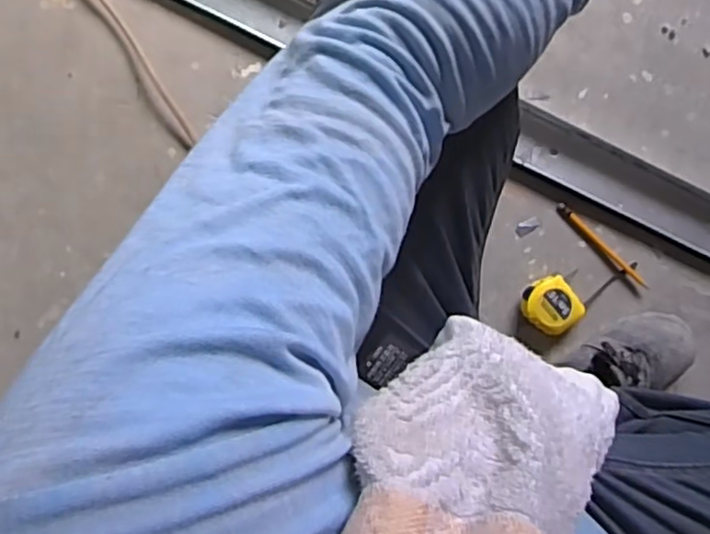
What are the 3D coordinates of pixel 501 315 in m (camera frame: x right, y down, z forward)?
(0.195, 0.064, 0.883)

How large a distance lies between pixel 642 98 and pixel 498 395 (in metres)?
0.755

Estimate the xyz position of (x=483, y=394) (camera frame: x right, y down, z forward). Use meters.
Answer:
(0.047, 0.047, 0.245)

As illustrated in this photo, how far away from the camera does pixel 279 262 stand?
0.238 meters

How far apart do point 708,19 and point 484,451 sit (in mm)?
845

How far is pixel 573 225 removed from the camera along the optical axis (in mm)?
879

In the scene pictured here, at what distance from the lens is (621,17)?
0.852 meters

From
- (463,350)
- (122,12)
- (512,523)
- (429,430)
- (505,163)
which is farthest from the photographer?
(122,12)

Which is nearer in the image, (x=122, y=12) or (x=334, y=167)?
(x=334, y=167)

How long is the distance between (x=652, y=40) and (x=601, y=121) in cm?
11.9

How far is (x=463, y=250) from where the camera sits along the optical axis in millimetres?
476

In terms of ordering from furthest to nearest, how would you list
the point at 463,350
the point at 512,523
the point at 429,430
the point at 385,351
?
the point at 385,351 → the point at 463,350 → the point at 429,430 → the point at 512,523

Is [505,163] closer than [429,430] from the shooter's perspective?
No

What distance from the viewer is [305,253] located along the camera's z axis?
0.245m

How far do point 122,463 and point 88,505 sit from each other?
0.041 ft

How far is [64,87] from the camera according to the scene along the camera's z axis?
836 mm

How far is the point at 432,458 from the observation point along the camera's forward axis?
21.6cm

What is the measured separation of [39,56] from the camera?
0.834 metres

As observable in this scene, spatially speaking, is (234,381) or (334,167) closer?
(234,381)

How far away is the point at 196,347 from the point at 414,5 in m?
0.213

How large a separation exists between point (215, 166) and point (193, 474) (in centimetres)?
14.8

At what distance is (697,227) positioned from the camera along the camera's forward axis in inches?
35.05

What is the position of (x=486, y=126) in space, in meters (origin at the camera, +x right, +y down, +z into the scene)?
(0.087, -0.093, 0.440)
